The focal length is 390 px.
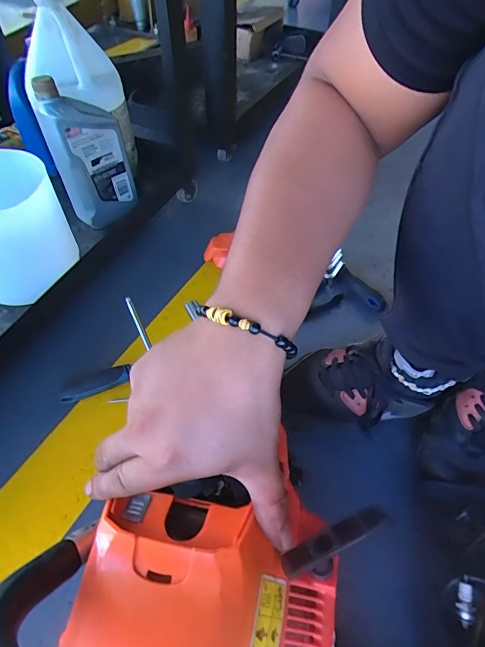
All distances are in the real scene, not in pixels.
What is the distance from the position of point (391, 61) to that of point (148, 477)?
291 mm

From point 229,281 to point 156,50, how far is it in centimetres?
104.3

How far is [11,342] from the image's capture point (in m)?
0.483

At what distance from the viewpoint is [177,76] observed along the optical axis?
94.7cm

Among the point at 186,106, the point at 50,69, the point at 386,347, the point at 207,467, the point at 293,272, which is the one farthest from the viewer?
the point at 186,106

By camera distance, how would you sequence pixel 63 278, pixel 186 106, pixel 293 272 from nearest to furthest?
pixel 293 272 → pixel 63 278 → pixel 186 106

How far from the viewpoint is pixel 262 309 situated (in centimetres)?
23.8

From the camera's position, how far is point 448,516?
45.9 cm

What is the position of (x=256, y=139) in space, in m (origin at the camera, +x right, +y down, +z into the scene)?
(0.037, -0.469, 0.994)

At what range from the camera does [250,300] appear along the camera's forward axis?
0.242 meters

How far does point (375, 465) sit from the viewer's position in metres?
0.490

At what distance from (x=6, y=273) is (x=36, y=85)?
0.259 m

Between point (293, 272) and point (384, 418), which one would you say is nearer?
point (293, 272)

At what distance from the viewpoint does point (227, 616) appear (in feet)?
0.730

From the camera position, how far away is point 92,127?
580 millimetres

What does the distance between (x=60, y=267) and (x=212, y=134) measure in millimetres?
513

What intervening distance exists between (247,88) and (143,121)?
306mm

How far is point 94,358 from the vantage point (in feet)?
1.861

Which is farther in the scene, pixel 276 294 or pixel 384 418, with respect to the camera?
pixel 384 418

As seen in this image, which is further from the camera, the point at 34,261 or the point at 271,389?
the point at 34,261

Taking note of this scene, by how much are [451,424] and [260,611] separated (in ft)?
1.096

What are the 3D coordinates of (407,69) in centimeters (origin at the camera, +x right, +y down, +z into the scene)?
(9.9, -15.2, 23.4)

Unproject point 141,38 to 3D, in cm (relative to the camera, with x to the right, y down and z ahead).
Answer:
(-39.1, -110.1, 150.8)
